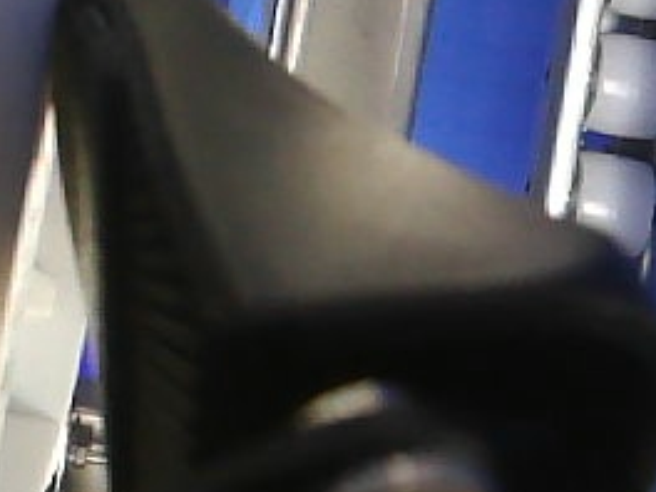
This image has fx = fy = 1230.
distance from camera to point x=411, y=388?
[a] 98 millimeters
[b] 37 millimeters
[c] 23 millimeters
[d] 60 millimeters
d
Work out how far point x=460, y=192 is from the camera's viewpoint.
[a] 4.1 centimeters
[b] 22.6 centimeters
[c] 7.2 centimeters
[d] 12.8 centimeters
c
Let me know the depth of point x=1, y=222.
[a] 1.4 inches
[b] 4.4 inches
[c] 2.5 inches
b
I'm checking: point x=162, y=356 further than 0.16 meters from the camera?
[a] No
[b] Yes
a
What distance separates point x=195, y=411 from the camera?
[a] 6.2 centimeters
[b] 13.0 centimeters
a
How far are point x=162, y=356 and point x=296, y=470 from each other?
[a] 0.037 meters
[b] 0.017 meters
b
